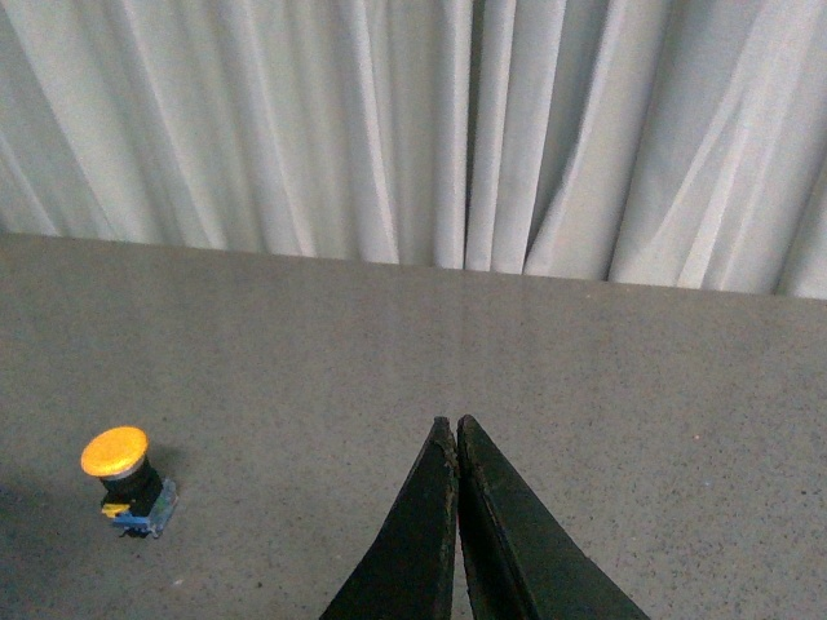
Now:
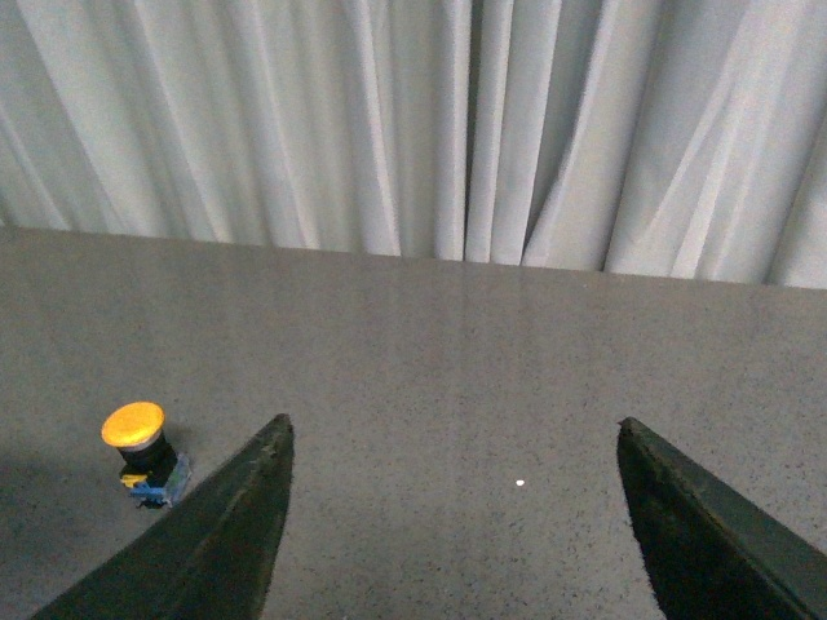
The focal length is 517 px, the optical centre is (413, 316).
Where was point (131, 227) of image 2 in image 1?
[122, 234]
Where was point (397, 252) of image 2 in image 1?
[395, 260]
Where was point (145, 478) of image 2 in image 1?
[127, 507]
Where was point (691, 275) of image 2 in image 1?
[698, 285]
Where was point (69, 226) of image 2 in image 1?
[59, 232]
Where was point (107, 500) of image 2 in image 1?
[89, 529]
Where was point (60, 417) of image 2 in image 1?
[43, 437]
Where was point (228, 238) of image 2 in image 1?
[221, 245]
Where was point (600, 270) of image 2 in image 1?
[604, 280]
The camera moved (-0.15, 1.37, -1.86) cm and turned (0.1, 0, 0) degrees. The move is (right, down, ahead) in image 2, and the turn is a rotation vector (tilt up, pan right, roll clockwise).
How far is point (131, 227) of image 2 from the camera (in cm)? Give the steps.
In image 1: (122, 234)
Lens distortion: small
Corrected for the turn = (122, 234) rotated by (-0.1, 0, 0) degrees = (122, 235)
Shift in x = 122 - 131 = -9 px, too small to triangulate
Estimated depth: about 77.9 cm
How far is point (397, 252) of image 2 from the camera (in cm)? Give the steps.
In image 1: (395, 260)
Lens distortion: small
Corrected for the turn = (395, 260) rotated by (-0.1, 0, 0) degrees = (395, 261)
Shift in y = 261 - 252 = 9 px, too small to triangulate
Estimated depth: about 70.1 cm
